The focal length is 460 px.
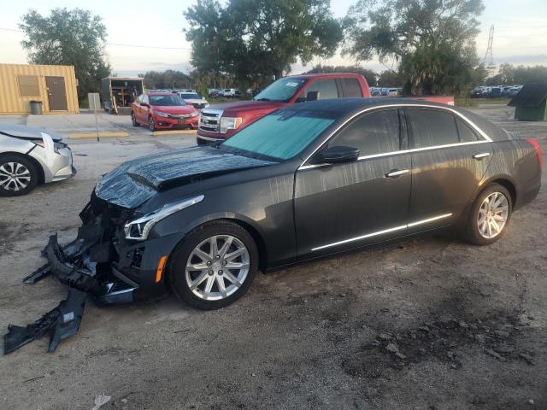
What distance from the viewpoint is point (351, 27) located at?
49.3 meters

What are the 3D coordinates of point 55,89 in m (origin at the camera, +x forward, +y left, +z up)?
(31.31, 14.87, 7.92)

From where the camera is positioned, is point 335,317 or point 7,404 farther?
point 335,317

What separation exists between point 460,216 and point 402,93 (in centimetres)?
3882

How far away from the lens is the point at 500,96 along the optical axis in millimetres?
58125

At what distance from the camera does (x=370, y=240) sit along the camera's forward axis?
4.25 metres

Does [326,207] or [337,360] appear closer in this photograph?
[337,360]

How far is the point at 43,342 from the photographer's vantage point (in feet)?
10.6

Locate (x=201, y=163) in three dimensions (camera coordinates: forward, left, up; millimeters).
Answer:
(4105, 647, 371)

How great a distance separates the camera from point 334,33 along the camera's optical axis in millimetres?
41156

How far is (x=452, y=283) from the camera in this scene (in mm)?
4172

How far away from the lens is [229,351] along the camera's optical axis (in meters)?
3.13

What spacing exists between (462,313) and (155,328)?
2388mm

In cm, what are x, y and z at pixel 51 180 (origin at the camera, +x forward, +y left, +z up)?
(765, 370, 41)

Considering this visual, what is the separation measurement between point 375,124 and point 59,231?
396cm

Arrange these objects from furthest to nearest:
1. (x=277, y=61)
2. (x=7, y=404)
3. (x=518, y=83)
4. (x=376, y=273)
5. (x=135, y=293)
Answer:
(x=518, y=83)
(x=277, y=61)
(x=376, y=273)
(x=135, y=293)
(x=7, y=404)

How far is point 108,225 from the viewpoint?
12.4ft

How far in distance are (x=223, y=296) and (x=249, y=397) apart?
110 centimetres

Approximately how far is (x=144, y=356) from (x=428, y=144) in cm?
323

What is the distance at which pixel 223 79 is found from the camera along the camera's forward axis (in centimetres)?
4897

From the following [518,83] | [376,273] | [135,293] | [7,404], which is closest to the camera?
[7,404]

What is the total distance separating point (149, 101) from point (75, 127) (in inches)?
182
